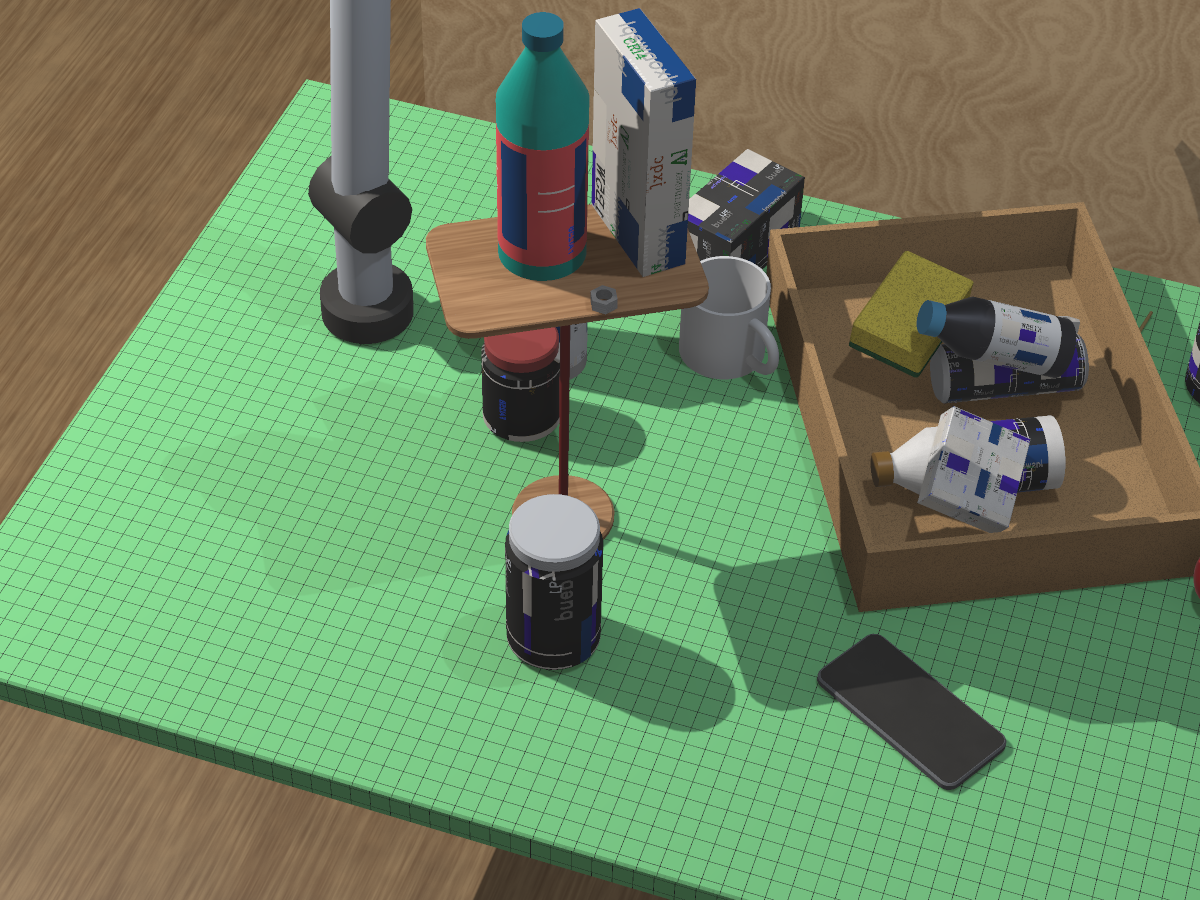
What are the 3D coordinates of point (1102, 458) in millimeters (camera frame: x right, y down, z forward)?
(445, 8, 2187)

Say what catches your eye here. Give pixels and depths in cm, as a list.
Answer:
- box (642,140): 181.7 cm
- jar (521,384): 213.1 cm

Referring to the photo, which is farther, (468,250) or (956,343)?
(956,343)

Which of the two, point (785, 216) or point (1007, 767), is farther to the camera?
point (785, 216)

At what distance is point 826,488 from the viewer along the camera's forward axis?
2.144 metres

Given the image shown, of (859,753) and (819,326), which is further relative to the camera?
(819,326)

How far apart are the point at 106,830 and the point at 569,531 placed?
39.81 inches

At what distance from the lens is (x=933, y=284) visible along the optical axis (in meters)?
2.215

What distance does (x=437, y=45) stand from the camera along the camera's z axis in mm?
2899

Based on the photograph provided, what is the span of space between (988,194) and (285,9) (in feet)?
4.581

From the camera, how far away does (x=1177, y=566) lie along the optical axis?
6.839 feet

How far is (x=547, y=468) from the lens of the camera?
7.120 ft

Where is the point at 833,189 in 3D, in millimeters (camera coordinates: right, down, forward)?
(270, -301, 2853)

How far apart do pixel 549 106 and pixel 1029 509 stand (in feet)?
2.038

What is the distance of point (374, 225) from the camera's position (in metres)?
2.177

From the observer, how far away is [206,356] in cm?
225.9

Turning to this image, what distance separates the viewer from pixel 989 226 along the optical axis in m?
2.309

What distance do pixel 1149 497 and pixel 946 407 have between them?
0.652 feet
